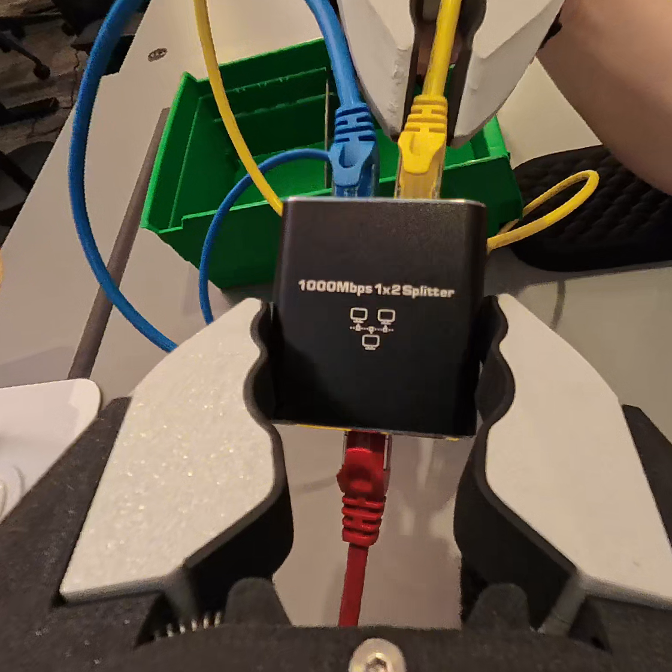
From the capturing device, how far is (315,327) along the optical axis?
0.386ft

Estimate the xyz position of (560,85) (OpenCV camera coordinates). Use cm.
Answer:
(14.2, -15.7, 28.8)

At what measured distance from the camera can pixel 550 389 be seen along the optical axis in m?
0.090

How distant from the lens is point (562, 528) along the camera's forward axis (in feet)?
0.213

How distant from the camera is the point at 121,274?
0.530 m

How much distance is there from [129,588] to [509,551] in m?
0.050

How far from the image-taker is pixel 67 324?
0.509 meters

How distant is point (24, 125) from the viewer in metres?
2.310

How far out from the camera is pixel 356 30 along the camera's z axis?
0.130 m

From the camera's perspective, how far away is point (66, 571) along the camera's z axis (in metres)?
0.065

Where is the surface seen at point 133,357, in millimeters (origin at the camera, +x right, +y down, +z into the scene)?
(-180, 20, 463)

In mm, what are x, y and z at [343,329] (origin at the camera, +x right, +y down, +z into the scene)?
(3, -2, 116)

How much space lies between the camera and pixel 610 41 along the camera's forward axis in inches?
9.81
